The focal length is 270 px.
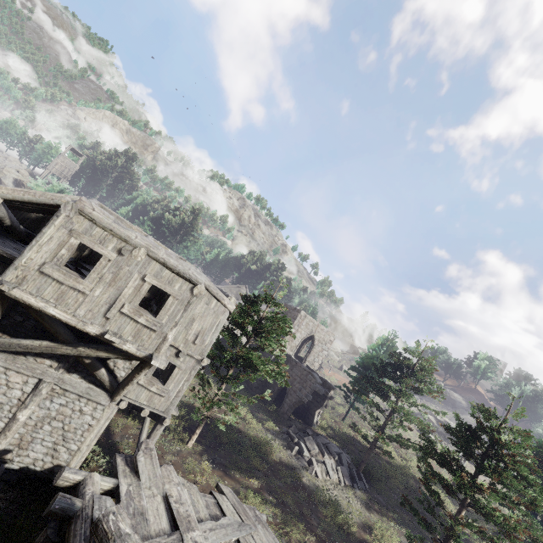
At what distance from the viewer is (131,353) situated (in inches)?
344

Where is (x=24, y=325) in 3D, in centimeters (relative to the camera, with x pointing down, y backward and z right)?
(184, -927, -845)

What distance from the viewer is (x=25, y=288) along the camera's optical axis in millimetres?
7574

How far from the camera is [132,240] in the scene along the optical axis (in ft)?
28.1

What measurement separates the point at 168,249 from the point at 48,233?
4004 millimetres

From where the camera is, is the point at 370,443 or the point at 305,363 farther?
the point at 305,363

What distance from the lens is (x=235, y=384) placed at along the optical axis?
14.2 m

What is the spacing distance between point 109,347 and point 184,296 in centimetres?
291

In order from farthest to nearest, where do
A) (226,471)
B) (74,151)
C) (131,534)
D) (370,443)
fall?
(74,151)
(370,443)
(226,471)
(131,534)

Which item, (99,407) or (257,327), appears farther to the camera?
(257,327)

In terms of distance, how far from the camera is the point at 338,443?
2412 centimetres

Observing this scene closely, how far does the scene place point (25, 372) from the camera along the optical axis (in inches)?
367

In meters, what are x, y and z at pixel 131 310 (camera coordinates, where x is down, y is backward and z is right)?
(1.26, -8.66, -4.45)

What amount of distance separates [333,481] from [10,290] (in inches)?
803

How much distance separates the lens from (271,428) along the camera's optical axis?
21.3 metres

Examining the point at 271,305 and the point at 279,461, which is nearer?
the point at 271,305

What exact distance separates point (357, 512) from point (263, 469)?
6213 mm

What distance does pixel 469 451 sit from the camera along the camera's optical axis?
12.8m

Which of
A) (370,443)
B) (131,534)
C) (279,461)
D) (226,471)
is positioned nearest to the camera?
(131,534)

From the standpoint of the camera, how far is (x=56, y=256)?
25.5ft

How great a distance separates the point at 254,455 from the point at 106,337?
1340cm

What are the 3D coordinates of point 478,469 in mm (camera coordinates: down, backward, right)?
(8249, -11305, 8637)

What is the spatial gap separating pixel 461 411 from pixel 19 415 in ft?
280
